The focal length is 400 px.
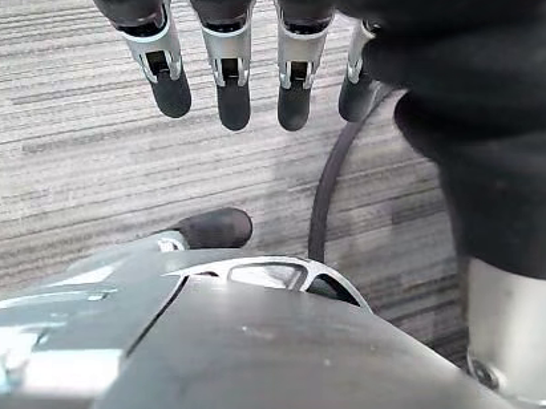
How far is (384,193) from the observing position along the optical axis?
0.58m

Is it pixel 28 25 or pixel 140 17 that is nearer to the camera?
pixel 140 17

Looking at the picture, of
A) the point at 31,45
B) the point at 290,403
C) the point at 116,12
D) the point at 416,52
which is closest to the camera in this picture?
the point at 416,52

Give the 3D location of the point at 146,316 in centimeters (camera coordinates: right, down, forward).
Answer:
(-4.0, 3.6, 12.6)

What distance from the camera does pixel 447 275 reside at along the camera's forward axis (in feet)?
1.90

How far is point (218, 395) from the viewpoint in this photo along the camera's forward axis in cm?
8.2

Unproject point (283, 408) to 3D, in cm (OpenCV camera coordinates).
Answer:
(0.2, 4.1, 8.0)

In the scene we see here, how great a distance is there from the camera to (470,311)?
0.269ft

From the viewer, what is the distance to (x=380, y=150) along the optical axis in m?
0.59

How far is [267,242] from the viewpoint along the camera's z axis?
0.55 meters

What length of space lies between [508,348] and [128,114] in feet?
1.80

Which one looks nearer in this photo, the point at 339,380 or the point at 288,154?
the point at 339,380

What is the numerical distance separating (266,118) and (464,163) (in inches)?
20.73

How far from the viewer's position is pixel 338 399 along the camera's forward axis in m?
0.09

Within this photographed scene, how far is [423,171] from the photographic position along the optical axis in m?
0.59

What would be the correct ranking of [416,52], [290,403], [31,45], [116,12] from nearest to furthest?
[416,52]
[290,403]
[116,12]
[31,45]

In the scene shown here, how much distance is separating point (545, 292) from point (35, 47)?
0.63 meters

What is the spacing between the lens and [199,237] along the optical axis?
532 mm

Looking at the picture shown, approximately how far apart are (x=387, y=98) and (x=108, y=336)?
1.872ft

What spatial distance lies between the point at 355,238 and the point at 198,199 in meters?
0.23

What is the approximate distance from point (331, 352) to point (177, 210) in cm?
45.7

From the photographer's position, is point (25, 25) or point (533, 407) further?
point (25, 25)

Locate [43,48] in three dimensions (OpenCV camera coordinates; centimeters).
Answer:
(-30.3, -20.5, 54.2)
